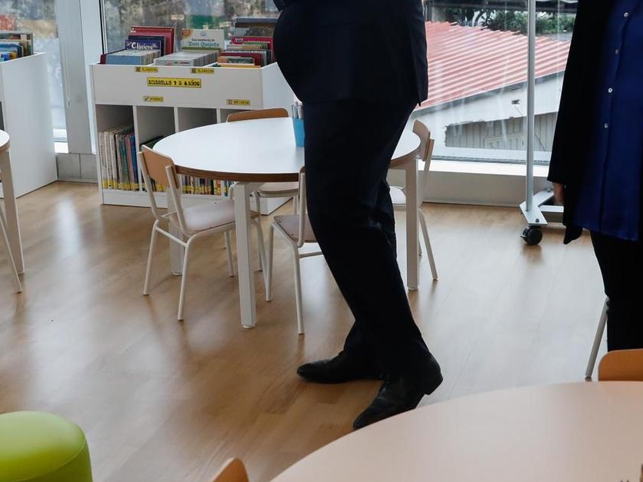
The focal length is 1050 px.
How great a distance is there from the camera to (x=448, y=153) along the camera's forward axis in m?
6.32

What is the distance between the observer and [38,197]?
6.48 m

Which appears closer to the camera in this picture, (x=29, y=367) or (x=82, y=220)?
(x=29, y=367)

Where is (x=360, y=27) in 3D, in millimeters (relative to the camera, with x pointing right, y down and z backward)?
(115, -629, -3060)

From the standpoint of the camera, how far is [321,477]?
1603 millimetres

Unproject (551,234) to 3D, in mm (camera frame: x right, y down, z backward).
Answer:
(1201, -32, -5405)

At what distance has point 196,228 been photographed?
4370 mm

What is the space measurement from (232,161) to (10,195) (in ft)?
4.40

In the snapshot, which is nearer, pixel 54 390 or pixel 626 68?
pixel 626 68

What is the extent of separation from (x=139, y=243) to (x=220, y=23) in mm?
1627

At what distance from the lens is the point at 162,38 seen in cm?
608

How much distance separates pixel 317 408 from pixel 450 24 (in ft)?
10.5

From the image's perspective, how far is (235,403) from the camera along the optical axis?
12.0ft

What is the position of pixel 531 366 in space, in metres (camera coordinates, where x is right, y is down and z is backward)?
(0.78, 0.46, -3.84)

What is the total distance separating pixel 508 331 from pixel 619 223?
1827mm

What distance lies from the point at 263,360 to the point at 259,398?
0.33m

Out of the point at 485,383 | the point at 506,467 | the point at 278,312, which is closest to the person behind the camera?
the point at 506,467

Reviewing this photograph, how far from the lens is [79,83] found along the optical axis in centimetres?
668

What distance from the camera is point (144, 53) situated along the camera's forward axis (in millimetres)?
5906

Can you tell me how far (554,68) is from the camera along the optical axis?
5.83 meters

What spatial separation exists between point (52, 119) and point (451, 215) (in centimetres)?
276

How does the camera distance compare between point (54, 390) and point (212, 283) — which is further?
point (212, 283)

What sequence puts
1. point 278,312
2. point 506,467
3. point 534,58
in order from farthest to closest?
point 534,58 > point 278,312 > point 506,467
